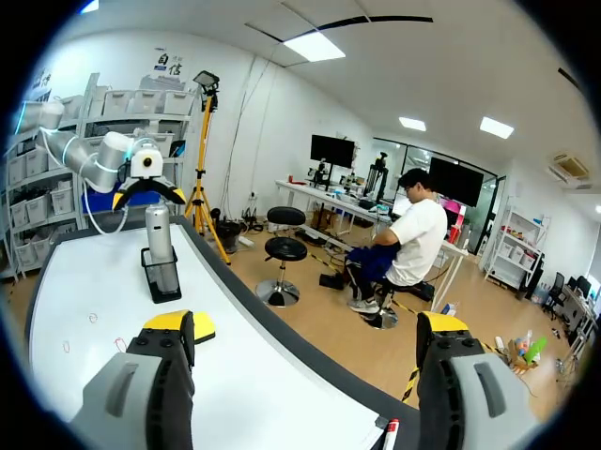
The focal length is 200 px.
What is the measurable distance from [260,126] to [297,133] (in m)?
0.804

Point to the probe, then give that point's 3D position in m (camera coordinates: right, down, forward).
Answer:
[158, 235], at (-0.278, 0.012, 0.299)

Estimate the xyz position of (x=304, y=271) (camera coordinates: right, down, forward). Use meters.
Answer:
(-0.008, 0.440, 2.051)

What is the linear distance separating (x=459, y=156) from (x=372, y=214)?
464.2cm

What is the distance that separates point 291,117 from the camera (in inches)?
119.11

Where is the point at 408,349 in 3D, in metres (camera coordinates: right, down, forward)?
(0.786, 0.918, 1.165)

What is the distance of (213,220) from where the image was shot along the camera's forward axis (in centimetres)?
213.7

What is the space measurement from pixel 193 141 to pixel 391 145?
518.4cm

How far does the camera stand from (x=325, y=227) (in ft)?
11.113

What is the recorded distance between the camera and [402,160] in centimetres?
501.4

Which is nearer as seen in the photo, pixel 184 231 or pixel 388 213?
pixel 184 231

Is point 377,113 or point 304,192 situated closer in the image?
point 304,192

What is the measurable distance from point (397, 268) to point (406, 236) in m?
0.279

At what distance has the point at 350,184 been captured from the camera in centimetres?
280.8

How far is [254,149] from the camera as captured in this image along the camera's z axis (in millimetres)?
2768

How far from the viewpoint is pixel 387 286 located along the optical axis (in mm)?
1412

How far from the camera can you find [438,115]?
2.675 metres
